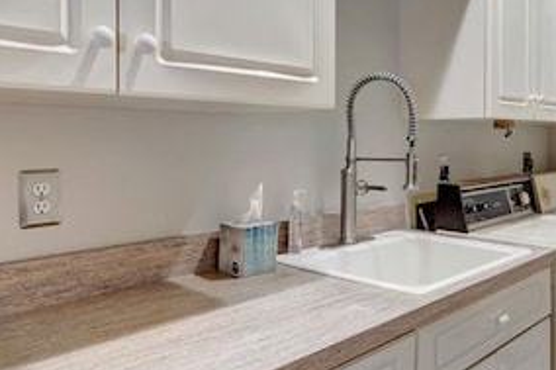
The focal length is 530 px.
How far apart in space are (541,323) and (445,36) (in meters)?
1.01

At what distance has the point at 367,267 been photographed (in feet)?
5.47

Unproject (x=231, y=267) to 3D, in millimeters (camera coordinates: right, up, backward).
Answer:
(-100, -196, -1406)

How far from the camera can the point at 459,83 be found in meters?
1.78

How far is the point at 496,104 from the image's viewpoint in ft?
5.74

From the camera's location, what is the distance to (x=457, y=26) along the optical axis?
1.77m

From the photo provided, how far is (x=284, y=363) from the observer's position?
876mm

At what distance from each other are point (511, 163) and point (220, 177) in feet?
5.72

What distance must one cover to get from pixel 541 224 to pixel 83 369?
6.04 ft

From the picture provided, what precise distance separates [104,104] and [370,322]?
0.70m

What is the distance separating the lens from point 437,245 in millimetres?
1747

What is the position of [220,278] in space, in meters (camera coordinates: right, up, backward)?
(-0.13, -0.22, -1.38)

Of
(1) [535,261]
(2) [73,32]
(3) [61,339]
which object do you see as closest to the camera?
(2) [73,32]

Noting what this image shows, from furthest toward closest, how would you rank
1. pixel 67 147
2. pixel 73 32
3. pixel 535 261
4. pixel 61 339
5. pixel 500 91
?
pixel 500 91 → pixel 535 261 → pixel 67 147 → pixel 61 339 → pixel 73 32

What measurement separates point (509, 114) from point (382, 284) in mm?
951

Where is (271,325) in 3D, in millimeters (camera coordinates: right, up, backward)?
(-2, -253, -1041)

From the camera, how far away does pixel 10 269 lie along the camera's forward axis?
1.17 metres

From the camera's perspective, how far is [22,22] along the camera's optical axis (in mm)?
825

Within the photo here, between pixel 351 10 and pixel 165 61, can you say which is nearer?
pixel 165 61

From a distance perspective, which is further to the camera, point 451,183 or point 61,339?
point 451,183

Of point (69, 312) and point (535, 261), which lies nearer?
point (69, 312)

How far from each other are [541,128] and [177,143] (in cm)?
229

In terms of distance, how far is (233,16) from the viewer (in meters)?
1.04
